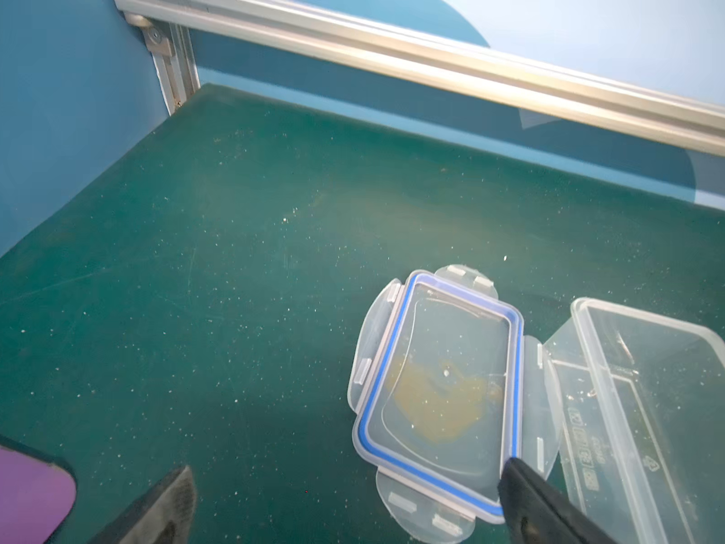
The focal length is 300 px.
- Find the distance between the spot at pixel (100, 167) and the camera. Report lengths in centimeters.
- ~28.6 cm.
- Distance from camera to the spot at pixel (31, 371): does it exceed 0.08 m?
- Yes.
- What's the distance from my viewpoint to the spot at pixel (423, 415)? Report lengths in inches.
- ~6.7 in.
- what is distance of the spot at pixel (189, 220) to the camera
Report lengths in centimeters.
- ~23.5 cm.
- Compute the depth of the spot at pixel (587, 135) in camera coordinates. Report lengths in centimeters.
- ~36.6 cm.
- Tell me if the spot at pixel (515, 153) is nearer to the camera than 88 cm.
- Yes.
